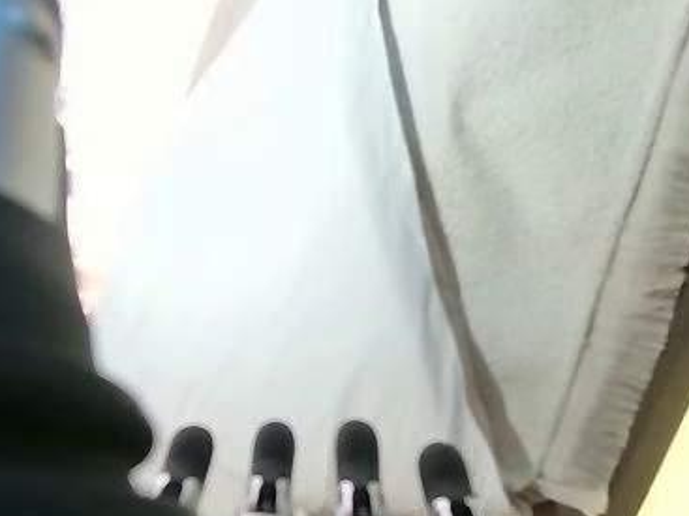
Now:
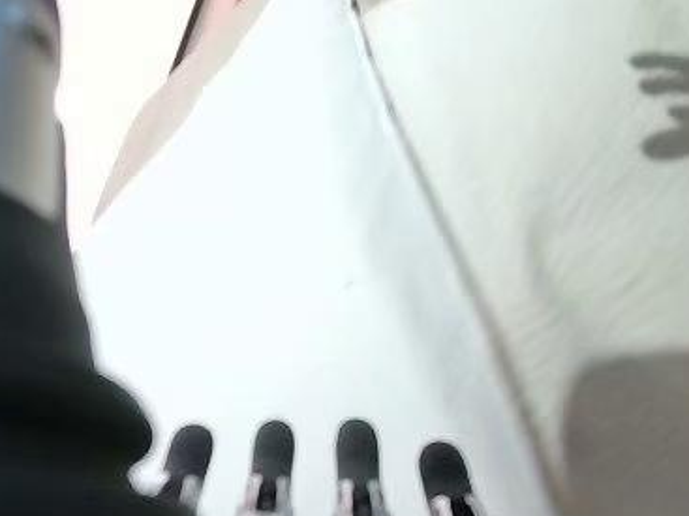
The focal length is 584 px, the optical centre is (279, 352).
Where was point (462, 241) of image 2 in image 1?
[419, 118]
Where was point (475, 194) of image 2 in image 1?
[433, 81]
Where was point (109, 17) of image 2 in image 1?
out of view
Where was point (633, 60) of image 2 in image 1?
out of view
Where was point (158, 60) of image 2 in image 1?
out of view
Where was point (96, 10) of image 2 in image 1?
out of view
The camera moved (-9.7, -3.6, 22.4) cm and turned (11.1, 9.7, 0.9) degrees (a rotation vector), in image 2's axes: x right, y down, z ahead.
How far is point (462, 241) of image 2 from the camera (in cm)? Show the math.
In image 1: (419, 118)
Lens distortion: small
Without the rotation = (419, 118) rotated by (-11.1, -9.7, -0.9) degrees = (310, 244)
Shift in x = 310 - 462 = -152 px
Pixels from centre = 310 - 279 = 31 px
Depth = (focal length × move right - pixels from centre × move ahead) / shift = (584 × (-9.7) - 31 × 22.4) / (-152) = (-5664.8 - 694.4) / (-152) = -6359.2 / (-152) = 41.8 cm
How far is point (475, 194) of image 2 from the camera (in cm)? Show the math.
In image 1: (433, 81)
Lens distortion: small
Without the rotation = (433, 81) rotated by (-11.1, -9.7, -0.9) degrees = (321, 213)
Shift in x = 321 - 475 = -154 px
Pixels from centre = 321 - 279 = 42 px
Depth = (focal length × move right - pixels from centre × move ahead) / shift = (584 × (-9.7) - 42 × 22.4) / (-154) = (-5664.8 - 940.8) / (-154) = -6605.6 / (-154) = 42.9 cm
